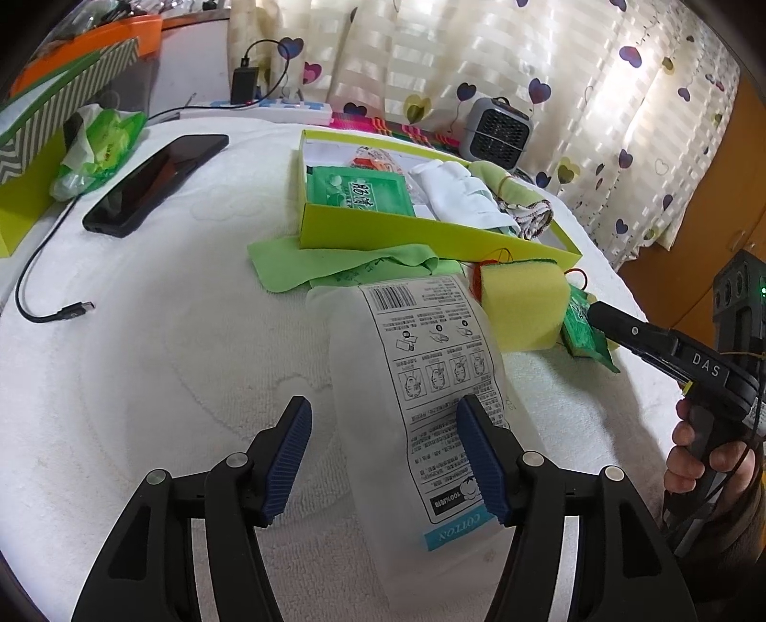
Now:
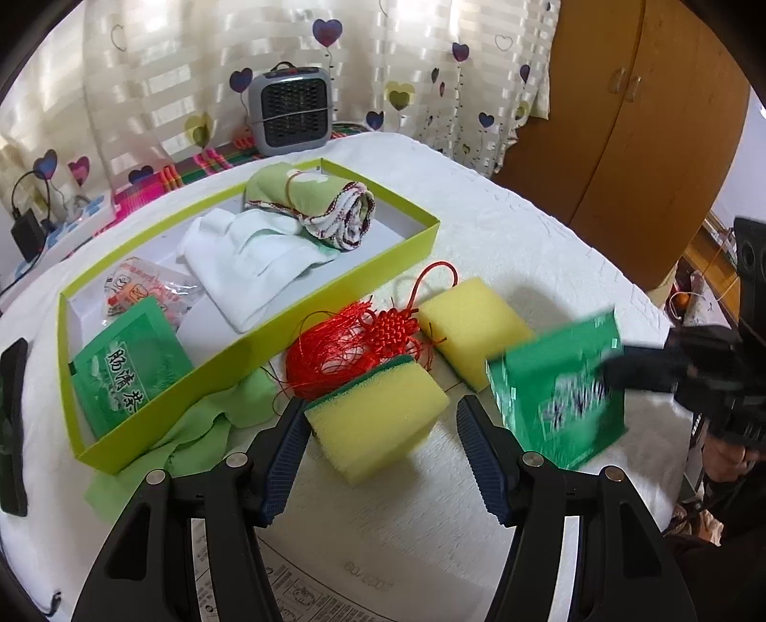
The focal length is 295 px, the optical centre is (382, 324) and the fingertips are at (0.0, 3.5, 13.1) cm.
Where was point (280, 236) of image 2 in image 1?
[493, 203]
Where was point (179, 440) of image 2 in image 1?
[394, 256]
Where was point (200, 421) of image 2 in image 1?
[418, 254]
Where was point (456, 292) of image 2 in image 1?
[585, 290]
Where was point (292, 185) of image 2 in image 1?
[507, 181]
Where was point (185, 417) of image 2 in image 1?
[406, 246]
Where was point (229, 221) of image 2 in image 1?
[465, 174]
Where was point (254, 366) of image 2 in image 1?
[457, 255]
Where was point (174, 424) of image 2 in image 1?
[393, 246]
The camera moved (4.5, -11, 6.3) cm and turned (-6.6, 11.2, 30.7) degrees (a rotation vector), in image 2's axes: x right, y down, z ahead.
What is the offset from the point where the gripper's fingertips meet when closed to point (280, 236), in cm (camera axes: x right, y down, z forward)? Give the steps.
In image 1: (493, 203)
Lens distortion: too large to triangulate
Depth by eye ~ 18.2 cm
Right of the camera ~ -6.8 cm
Down from the camera ~ -5.9 cm
Offset = (right, down, depth) - fingertips = (-6.8, -5.9, 18.2) - (0.0, 3.5, 13.1) = (-6.8, -9.4, 5.1) cm
Between the fingers? no
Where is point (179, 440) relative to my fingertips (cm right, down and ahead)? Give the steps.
In image 1: (394, 256)
Lens distortion: too large to triangulate
Depth by eye ~ 11.3 cm
Right of the camera ~ -10.1 cm
Down from the camera ~ 5.8 cm
Offset = (right, down, depth) - fingertips = (-10.1, 5.8, 11.3) - (0.0, 3.5, 13.1) = (-10.1, 2.3, -1.8) cm
Between the fingers? no
